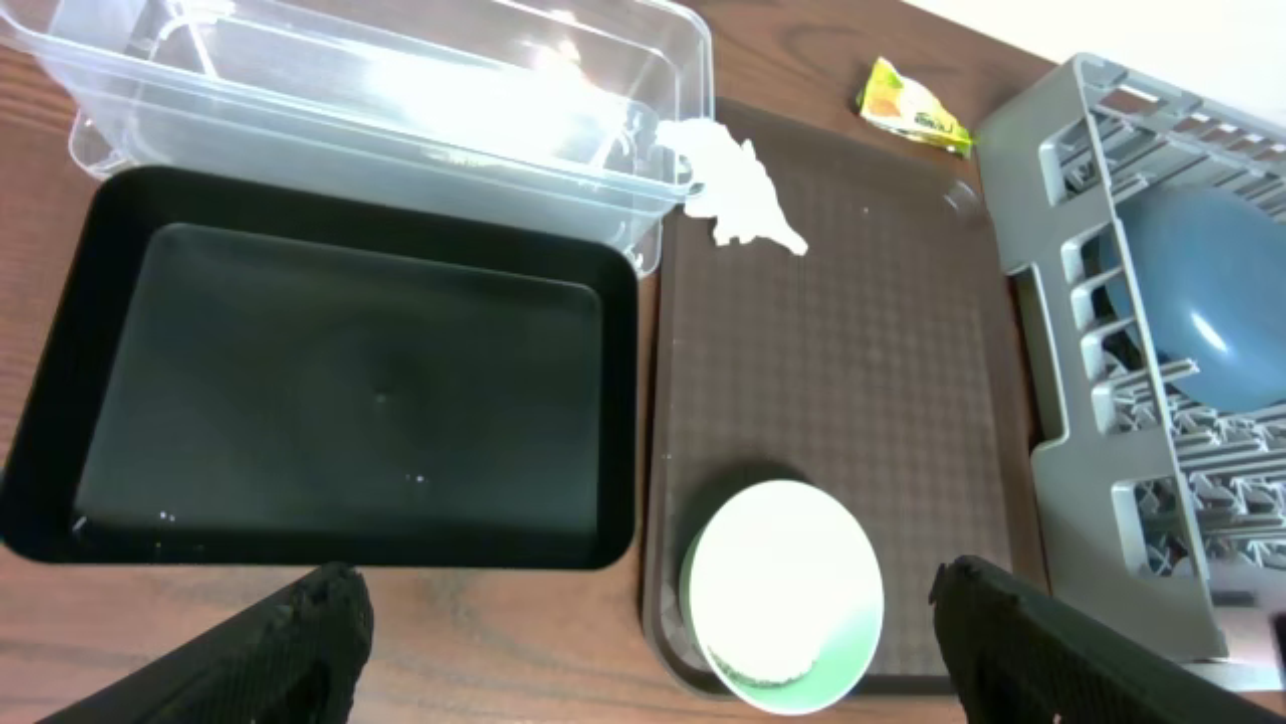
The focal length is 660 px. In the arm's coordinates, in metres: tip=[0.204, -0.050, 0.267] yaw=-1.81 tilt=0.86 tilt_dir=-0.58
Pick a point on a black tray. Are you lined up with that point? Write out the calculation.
Black tray: at (332, 391)
Where the gripper would land if lowered vertically: (451, 592)
Error right in the picture ≈ -0.073 m
Error up in the picture ≈ 0.102 m
Picture right, in the arm's axes = (cos(yaw), sin(yaw)) = (cos(-1.81), sin(-1.81)) = (-0.237, -0.972)
Picture up, in the arm's axes = (-sin(yaw), cos(yaw)) = (0.972, -0.237)
Move = error right × picture right + error up × picture up = -0.073 × (-0.237, -0.972) + 0.102 × (0.972, -0.237) = (0.116, 0.047) m
New position = tip + move = (0.204, -0.050) + (0.116, 0.047) = (0.320, -0.003) m
Length of the move = √(0.116² + 0.047²) = 0.125 m
Lined up (within 0.02 m)? 0.125 ≥ 0.02, so no
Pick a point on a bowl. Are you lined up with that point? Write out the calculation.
Bowl: at (778, 590)
Where the gripper would land if lowered vertically: (451, 592)
Error right in the picture ≈ 0.185 m
Error up in the picture ≈ 0.004 m
Picture right, in the arm's axes = (cos(yaw), sin(yaw)) = (cos(-1.81), sin(-1.81)) = (-0.237, -0.972)
Picture up, in the arm's axes = (-sin(yaw), cos(yaw)) = (0.972, -0.237)
Move = error right × picture right + error up × picture up = 0.185 × (-0.237, -0.972) + 0.004 × (0.972, -0.237) = (-0.040, -0.181) m
New position = tip + move = (0.204, -0.050) + (-0.040, -0.181) = (0.164, -0.231) m
Length of the move = √((-0.040)² + (-0.181)²) = 0.185 m
Lined up (within 0.02 m)? 0.185 ≥ 0.02, so no
